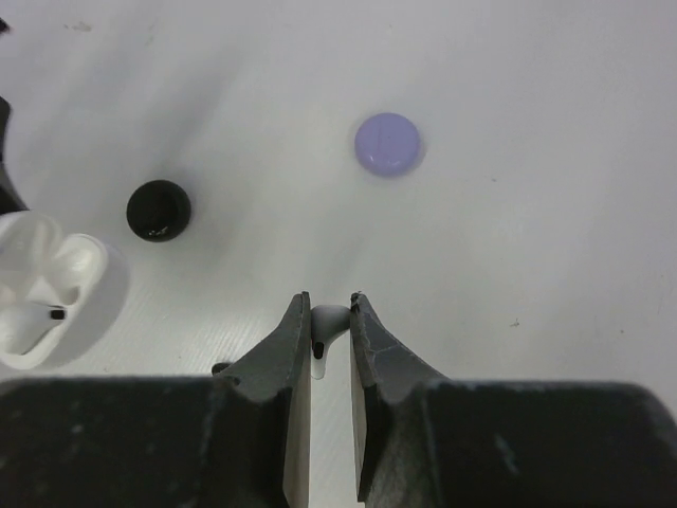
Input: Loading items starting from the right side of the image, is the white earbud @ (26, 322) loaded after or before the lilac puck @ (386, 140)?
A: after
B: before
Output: A: after
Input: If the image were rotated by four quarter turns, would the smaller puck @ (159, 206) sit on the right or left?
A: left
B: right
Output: A: left
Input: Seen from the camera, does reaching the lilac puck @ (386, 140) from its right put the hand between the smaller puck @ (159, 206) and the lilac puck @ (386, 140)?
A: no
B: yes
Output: A: no
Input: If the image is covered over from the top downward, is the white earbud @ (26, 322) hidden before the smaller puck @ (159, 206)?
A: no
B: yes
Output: A: no
